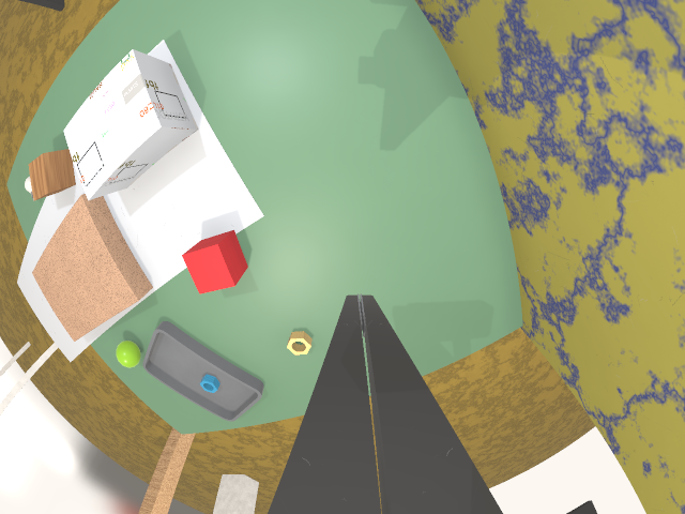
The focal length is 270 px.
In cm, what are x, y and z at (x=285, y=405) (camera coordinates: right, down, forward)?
(-8.9, 22.9, 36.4)

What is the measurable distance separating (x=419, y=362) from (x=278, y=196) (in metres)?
0.27

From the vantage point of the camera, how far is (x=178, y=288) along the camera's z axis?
0.922ft

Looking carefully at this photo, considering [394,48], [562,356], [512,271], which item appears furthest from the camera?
[512,271]

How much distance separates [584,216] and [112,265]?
0.45m

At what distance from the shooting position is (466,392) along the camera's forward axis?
1.27m

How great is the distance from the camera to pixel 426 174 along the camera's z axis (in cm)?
23.9

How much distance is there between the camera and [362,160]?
233 millimetres

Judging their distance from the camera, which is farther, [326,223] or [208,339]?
[208,339]

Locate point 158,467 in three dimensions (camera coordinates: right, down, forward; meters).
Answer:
(-1.145, 1.312, 1.012)

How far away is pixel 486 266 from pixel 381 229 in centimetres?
13.5

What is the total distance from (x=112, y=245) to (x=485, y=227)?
0.42 meters

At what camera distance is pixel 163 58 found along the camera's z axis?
0.585ft

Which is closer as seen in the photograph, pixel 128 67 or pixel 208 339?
pixel 128 67

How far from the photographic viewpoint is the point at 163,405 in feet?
1.25

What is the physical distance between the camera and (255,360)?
32.5 cm

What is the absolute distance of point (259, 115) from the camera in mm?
214
